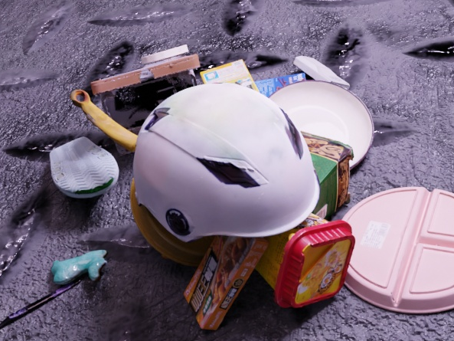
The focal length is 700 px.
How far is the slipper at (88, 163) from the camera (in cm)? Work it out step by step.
Opposite edges: (50, 167), (119, 167)
Real size parallel to the image plane ≈ 12.0 cm
Size in the image = 119 - 50 = 69 px
Distance from the camera = focal length · real size / size in the image = 700 · 12.0 / 69 = 121.7 cm
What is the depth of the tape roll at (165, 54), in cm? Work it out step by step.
Opposite edges: (140, 61), (188, 48)
Real size parallel to the image plane ≈ 8.8 cm
Size in the image = √((188 - 140)² + (61 - 48)²) = 50 px
Distance from the camera = focal length · real size / size in the image = 700 · 8.8 / 50 = 123.2 cm
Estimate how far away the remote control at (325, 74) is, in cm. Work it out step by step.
Opposite edges: (296, 56), (347, 89)
Real size parallel to the image plane ≈ 11.3 cm
Size in the image = √((347 - 296)² + (89 - 56)²) = 61 px
Distance from the camera = focal length · real size / size in the image = 700 · 11.3 / 61 = 129.7 cm
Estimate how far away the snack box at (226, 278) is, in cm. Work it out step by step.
Opposite edges: (255, 238), (200, 328)
Real size parallel to the image plane ≈ 14.2 cm
Size in the image = √((255 - 200)² + (328 - 238)²) = 105 px
Distance from the camera = focal length · real size / size in the image = 700 · 14.2 / 105 = 94.7 cm
